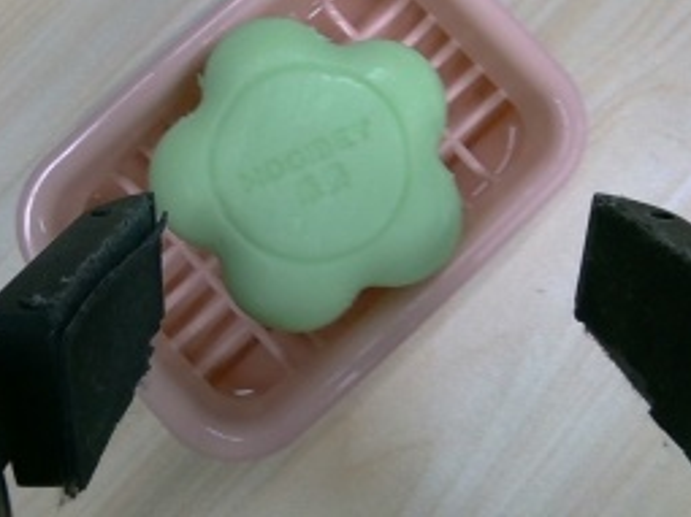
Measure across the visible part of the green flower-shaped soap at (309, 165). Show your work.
Physical size ≈ 5.8 cm
Edges: (244, 28), (366, 285)
Size in pixels = √((366 - 244)² + (285 - 28)²) = 284 px
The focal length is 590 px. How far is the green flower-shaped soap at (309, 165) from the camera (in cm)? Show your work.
Distance = focal length · physical size / size in pixels = 590 · 5.8 / 284 = 12.0 cm
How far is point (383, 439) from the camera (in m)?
0.161
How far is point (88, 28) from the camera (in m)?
0.168
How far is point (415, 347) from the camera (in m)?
0.163
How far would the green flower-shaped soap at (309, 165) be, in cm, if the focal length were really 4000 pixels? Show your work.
Distance = focal length · physical size / size in pixels = 4000 · 5.8 / 284 = 81.7 cm
